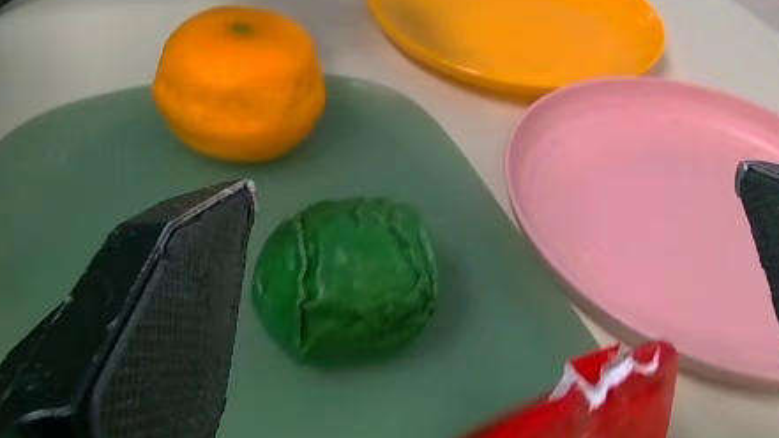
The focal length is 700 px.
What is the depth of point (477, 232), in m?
0.308
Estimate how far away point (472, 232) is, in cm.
30.7
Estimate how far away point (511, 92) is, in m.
0.396
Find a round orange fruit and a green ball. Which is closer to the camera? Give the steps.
Round orange fruit: pixel (239, 78), depth ~ 28.3 cm
Green ball: pixel (345, 272), depth ~ 22.1 cm
Comparison: 22.1 < 28.3
Closer: green ball
